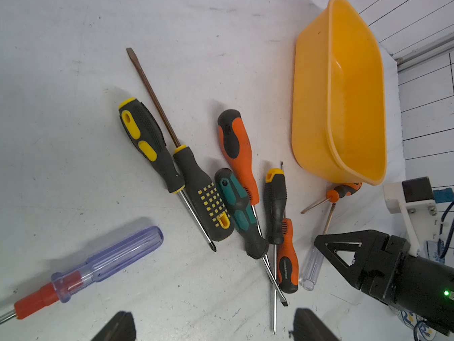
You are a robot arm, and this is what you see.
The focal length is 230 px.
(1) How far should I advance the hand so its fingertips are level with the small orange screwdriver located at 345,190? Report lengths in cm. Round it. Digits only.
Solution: 26
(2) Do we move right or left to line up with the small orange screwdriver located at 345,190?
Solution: right
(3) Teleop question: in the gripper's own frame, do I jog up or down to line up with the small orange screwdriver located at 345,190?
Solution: down
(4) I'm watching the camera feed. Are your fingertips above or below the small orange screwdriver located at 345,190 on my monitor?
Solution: below
